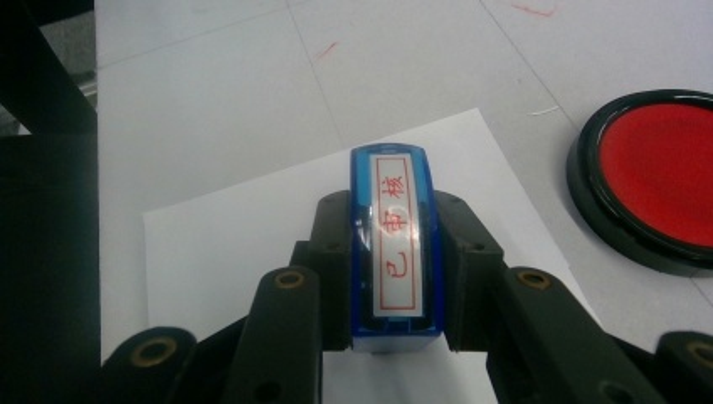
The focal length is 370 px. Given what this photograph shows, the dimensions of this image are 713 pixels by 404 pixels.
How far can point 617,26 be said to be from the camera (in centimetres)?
16.9

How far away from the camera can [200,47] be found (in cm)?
19.0

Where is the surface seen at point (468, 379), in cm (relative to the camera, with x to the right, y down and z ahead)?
(3.5, 5.6, 11.5)

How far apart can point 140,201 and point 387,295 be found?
126mm

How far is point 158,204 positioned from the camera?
0.154 meters

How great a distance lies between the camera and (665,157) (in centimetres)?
12.6

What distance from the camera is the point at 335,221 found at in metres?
0.088

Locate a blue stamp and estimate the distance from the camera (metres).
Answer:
(396, 244), 0.082 metres

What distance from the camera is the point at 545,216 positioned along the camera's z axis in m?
0.134

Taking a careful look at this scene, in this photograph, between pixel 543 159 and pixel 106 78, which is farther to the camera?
pixel 106 78

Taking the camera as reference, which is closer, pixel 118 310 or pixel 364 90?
pixel 118 310

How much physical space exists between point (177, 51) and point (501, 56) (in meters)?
0.163

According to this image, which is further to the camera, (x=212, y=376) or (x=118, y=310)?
(x=118, y=310)

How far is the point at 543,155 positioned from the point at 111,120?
197 millimetres

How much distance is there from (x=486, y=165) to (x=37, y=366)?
182mm

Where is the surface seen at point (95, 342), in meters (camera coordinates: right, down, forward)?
(-0.096, 0.052, 0.134)

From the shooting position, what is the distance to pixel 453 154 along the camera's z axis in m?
0.149

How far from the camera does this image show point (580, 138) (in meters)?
0.134
